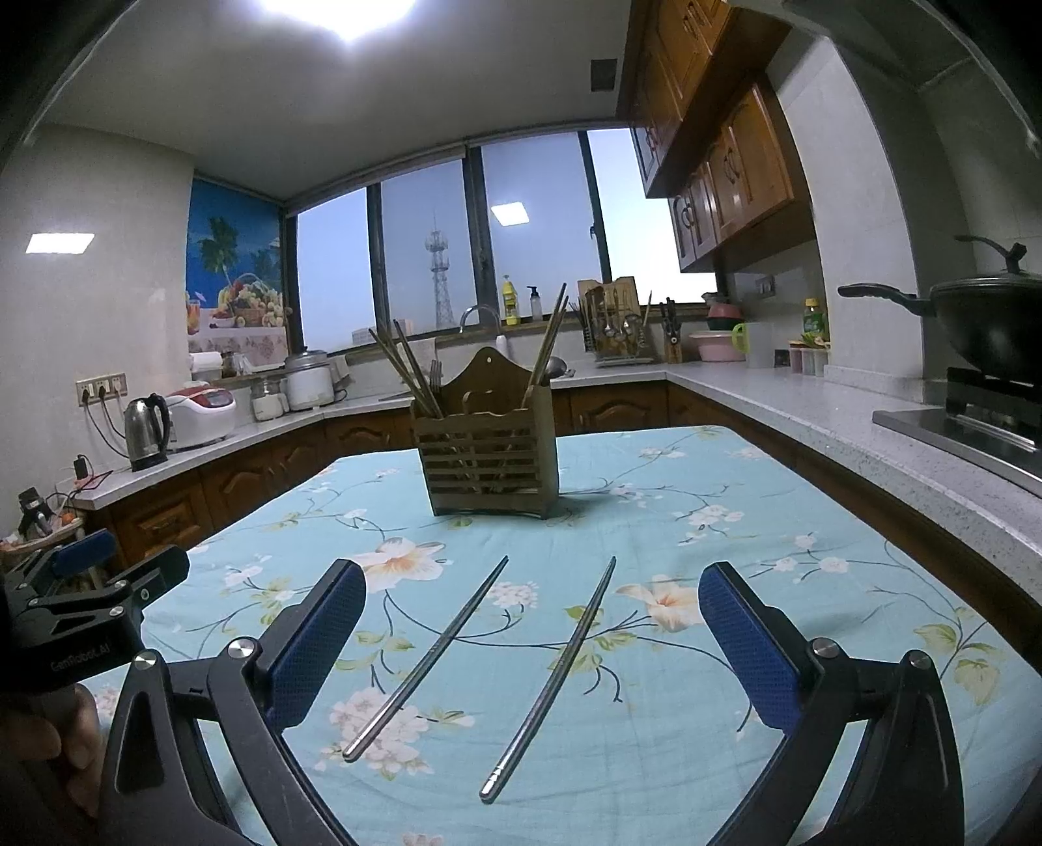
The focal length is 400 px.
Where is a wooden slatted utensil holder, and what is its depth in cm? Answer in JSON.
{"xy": [490, 456], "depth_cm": 42.7}
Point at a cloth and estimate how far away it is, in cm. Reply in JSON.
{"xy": [649, 747], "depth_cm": 14.1}
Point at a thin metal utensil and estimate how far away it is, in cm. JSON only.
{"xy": [501, 774], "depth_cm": 13.7}
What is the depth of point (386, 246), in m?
2.13
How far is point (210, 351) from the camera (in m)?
1.56
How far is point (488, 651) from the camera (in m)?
0.23
